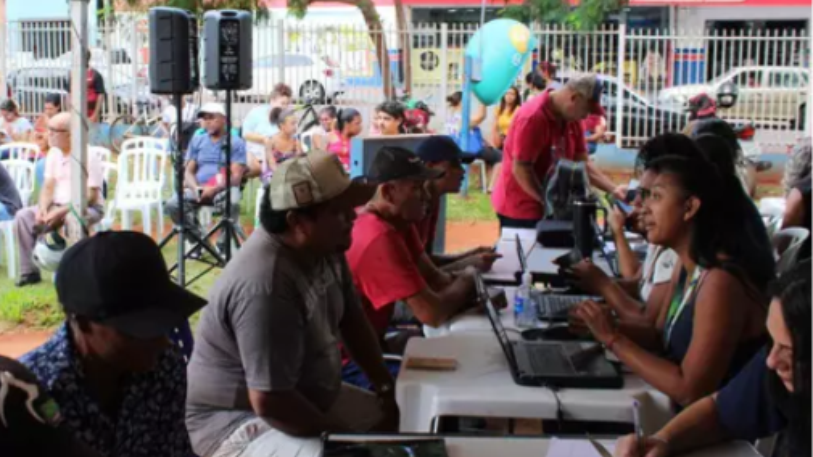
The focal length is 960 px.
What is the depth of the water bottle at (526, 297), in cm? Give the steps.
Opposite edges: (523, 273), (528, 327)
Actual size: about 19.7 cm
Apparent size = sqrt((528 - 523)^2 + (327 - 273)^2) = 54 px
Distance from the camera = focal length * actual size / apparent size = 960 * 19.7 / 54 = 350.2 cm
